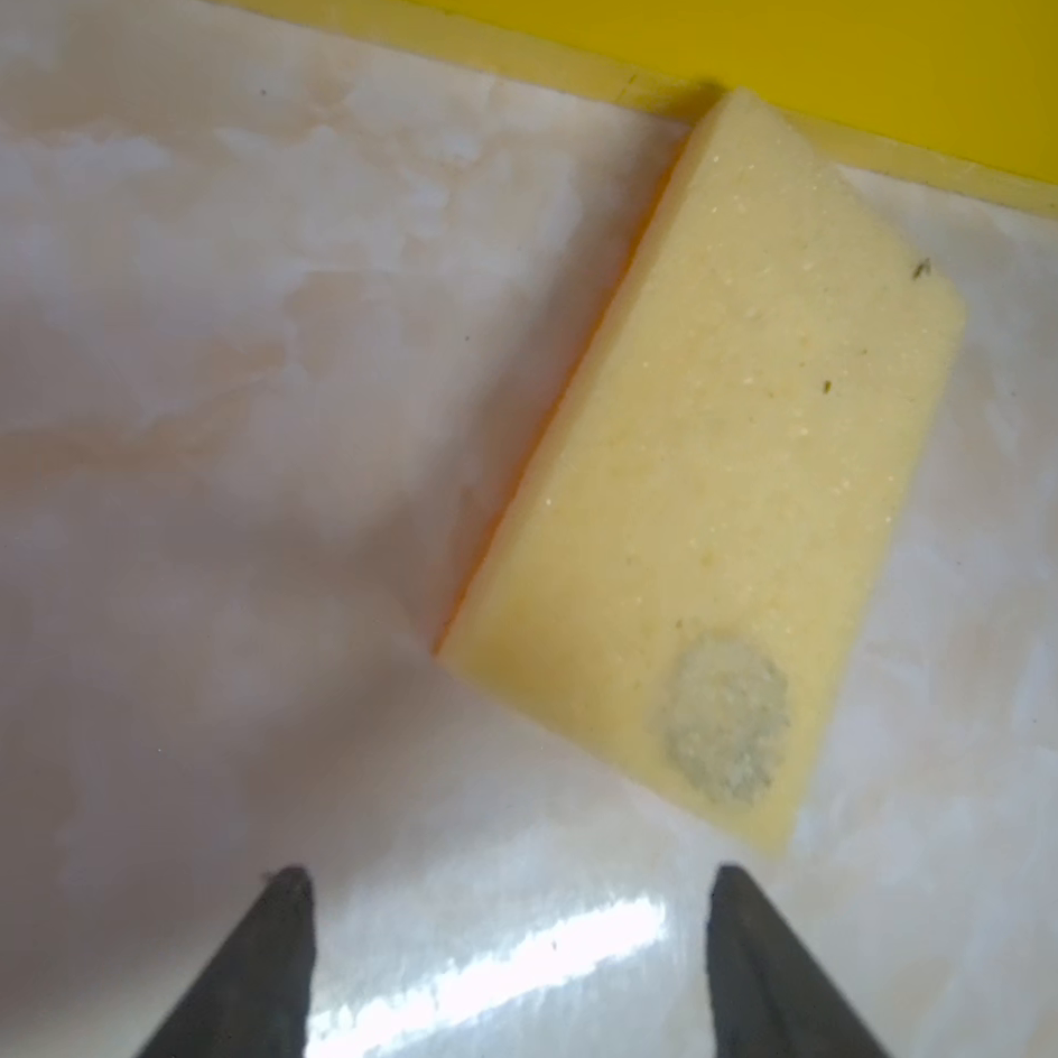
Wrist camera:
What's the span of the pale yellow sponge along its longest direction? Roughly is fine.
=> Around 11 cm.
